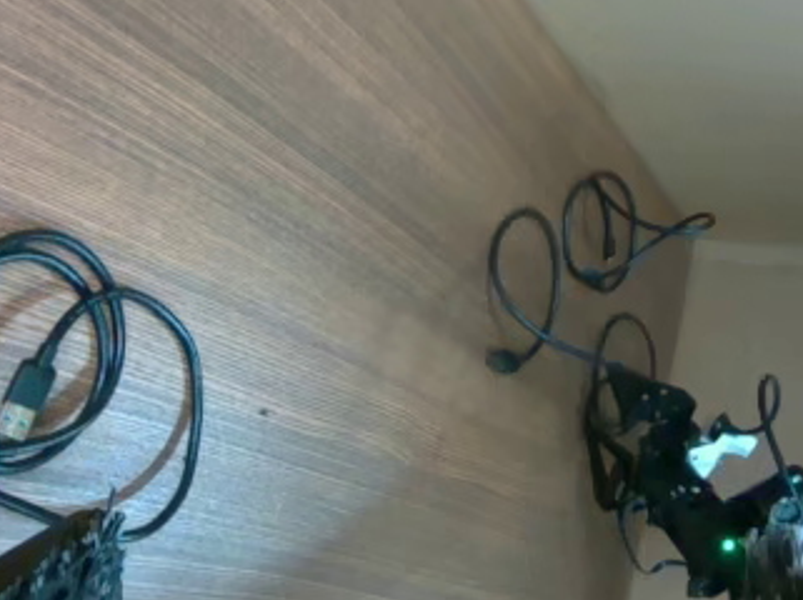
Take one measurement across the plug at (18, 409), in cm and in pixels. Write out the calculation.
Actual size ≈ 3.3 cm
Opposite edges: (4, 438), (42, 362)
Size in the image = √((42 − 4)² + (438 − 362)²) = 85 px
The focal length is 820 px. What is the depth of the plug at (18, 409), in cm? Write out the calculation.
Depth = focal length × actual size / size in the image = 820 × 3.3 / 85 = 31.8 cm
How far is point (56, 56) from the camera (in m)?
0.356
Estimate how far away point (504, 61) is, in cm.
65.6
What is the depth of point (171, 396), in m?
0.415
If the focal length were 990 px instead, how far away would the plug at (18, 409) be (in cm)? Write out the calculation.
Depth = focal length × actual size / size in the image = 990 × 3.3 / 85 = 38.4 cm
